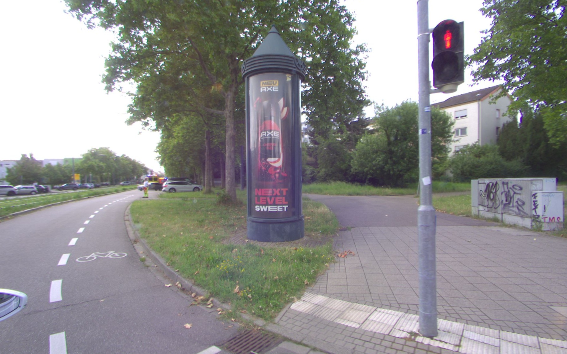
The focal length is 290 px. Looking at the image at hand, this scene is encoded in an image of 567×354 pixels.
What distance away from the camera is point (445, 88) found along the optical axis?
2.78 metres

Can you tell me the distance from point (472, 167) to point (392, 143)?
15.4m

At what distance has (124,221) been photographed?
36.3 ft

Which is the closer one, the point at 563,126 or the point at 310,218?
the point at 310,218

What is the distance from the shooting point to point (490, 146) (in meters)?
39.7

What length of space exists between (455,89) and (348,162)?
32445mm

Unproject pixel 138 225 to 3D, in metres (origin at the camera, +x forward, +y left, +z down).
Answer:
(9.25, 4.65, 1.34)

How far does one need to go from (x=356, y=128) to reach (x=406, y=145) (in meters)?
18.4

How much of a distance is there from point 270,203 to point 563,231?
7541 millimetres

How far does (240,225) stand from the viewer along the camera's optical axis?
375 inches

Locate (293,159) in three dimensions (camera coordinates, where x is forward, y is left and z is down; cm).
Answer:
(720, -25, -55)

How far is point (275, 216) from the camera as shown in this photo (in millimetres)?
7064

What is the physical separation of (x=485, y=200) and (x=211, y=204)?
11.4 meters

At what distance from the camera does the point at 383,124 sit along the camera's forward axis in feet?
84.6

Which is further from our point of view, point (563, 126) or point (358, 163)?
point (563, 126)

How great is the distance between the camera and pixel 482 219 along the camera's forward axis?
10372 millimetres

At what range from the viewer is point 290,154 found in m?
7.12

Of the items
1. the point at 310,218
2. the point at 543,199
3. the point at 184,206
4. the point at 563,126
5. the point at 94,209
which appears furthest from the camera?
the point at 563,126

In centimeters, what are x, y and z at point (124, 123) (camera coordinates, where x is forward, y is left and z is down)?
(1942, 1070, -379)

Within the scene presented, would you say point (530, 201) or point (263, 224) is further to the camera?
point (530, 201)

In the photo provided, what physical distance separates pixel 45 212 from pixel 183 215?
26.2ft

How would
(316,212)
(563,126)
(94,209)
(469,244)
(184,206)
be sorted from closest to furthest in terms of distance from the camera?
(469,244) < (316,212) < (184,206) < (94,209) < (563,126)

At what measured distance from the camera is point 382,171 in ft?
99.4
